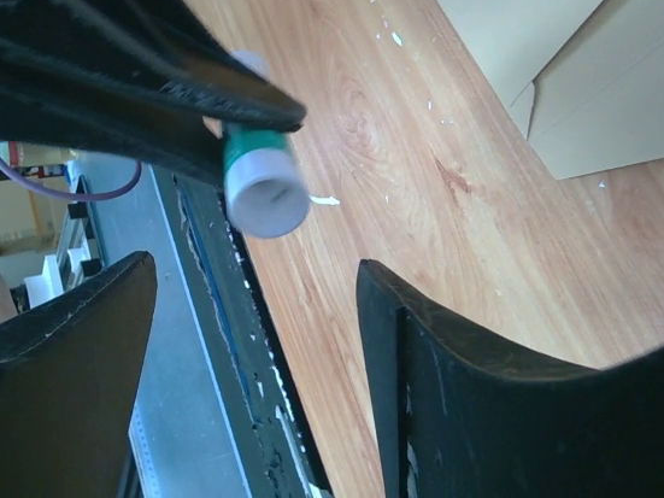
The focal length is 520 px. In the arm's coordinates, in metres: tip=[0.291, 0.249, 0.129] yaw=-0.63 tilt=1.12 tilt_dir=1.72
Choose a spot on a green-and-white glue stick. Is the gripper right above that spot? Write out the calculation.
Green-and-white glue stick: pixel (263, 183)
Going straight down, the gripper lands at: (499, 217)
Offset right in the image ≈ 0.022 m (measured in the arm's xy plane; from this camera angle, the point appears left of the landing spot)
Offset up in the image ≈ 0.029 m
Image right, in the arm's axes = (cos(yaw), sin(yaw)) = (cos(-0.63), sin(-0.63)) = (0.808, -0.589)
Image up, in the arm's axes = (-sin(yaw), cos(yaw)) = (0.589, 0.808)
Move = offset right × image right + offset up × image up = 0.022 × (0.808, -0.589) + 0.029 × (0.589, 0.808) = (0.035, 0.010) m
Goal = tip + move = (0.291, 0.249) + (0.035, 0.010) = (0.326, 0.259) m
Distance to move = √(0.035² + 0.010²) = 0.036 m
Lined up (within 0.02 m)? 0.036 ≥ 0.02, so no
